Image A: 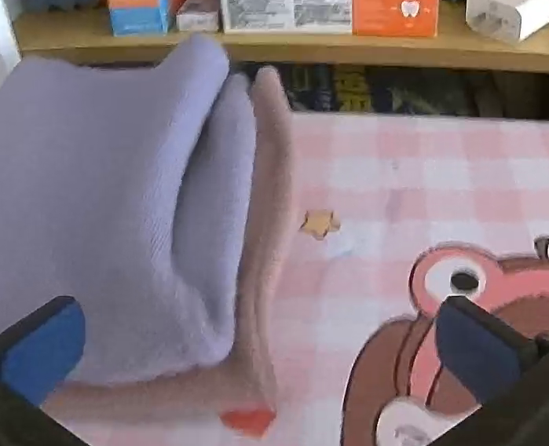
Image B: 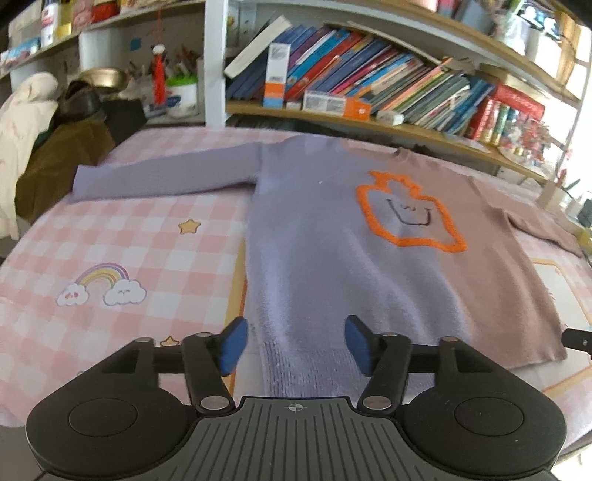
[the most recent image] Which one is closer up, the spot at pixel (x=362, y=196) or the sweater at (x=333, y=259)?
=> the sweater at (x=333, y=259)
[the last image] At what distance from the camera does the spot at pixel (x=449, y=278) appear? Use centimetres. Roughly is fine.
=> 25cm
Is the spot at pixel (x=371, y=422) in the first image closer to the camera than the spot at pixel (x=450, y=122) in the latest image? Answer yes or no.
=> yes
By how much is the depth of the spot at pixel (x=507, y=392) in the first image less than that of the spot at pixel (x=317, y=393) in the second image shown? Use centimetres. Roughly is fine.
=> 9cm
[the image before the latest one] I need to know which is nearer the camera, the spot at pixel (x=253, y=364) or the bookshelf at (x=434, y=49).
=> the spot at pixel (x=253, y=364)
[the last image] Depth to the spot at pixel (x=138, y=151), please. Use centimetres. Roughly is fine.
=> 42cm
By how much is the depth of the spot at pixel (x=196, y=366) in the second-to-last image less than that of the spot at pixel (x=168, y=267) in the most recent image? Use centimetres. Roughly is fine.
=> 5cm
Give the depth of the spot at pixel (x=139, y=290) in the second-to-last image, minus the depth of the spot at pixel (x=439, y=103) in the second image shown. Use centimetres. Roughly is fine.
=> -33cm
